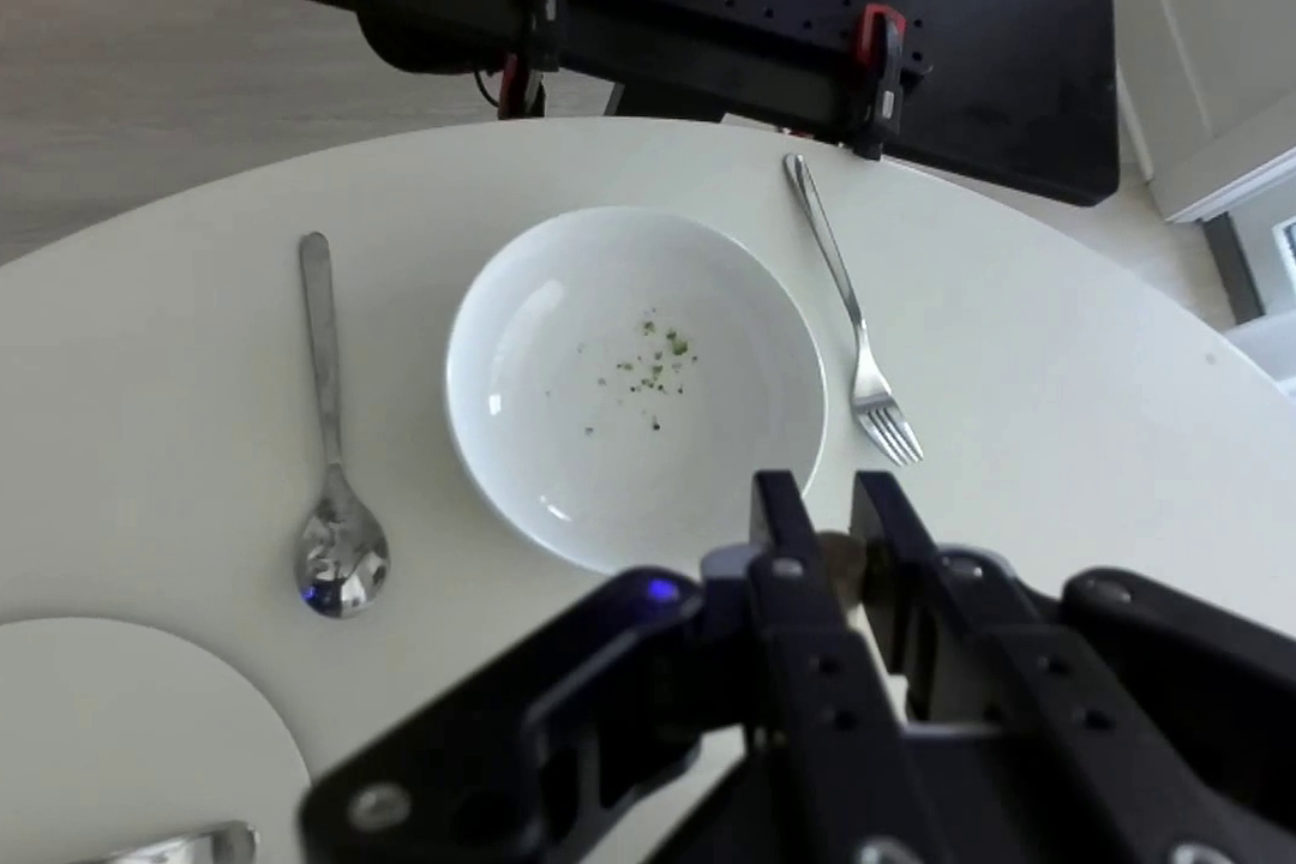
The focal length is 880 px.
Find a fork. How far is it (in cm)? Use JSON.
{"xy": [876, 409], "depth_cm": 48.9}
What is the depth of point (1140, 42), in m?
1.717
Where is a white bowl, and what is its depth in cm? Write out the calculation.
Position in the image: (636, 379)
Opposite edges: (495, 507), (765, 269)
Size in the image = sqrt((765 - 495)^2 + (507 - 269)^2) = 360 px
True size ≈ 17.5 cm
Distance = focal length * true size / size in the image = 880 * 17.5 / 360 = 42.8 cm
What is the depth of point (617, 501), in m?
0.431
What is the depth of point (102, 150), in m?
1.085
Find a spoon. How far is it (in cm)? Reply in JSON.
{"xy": [343, 547], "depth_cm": 37.6}
